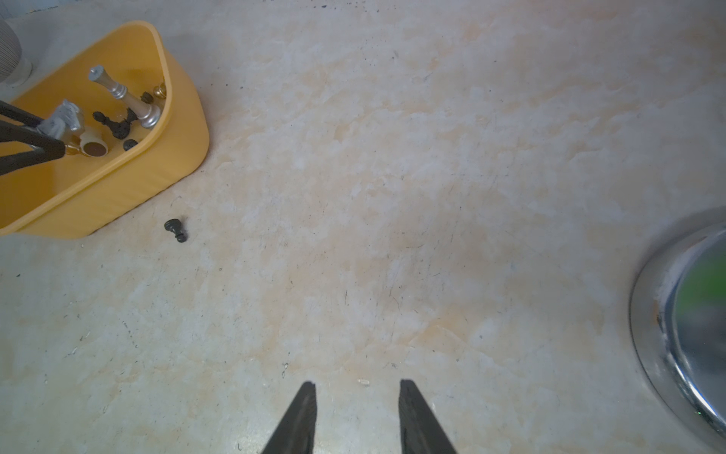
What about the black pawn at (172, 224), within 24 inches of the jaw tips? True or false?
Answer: True
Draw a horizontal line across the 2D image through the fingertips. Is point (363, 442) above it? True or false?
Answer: False
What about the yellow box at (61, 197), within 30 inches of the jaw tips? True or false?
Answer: True
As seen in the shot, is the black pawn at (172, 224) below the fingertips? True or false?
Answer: False
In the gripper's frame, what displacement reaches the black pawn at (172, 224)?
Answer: Left: 7.9 inches, down: 0.8 inches and forward: 7.2 inches
